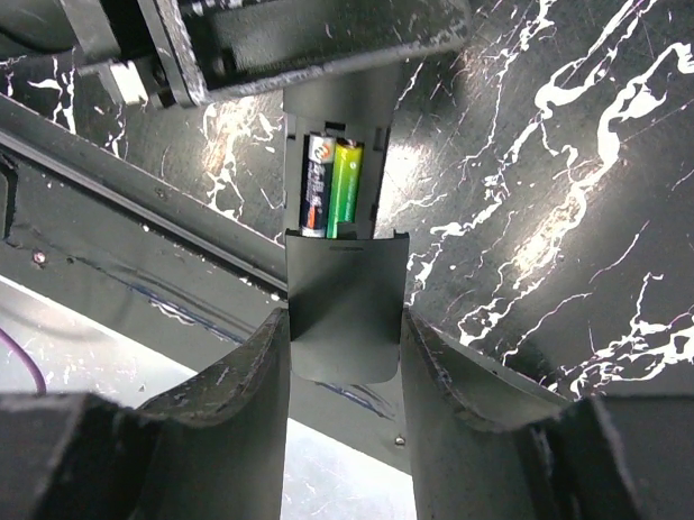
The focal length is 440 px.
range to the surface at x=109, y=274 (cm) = 37.0
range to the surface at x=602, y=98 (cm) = 24.9
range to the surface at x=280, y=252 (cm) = 33.7
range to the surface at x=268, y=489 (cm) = 9.3
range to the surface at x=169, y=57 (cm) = 11.8
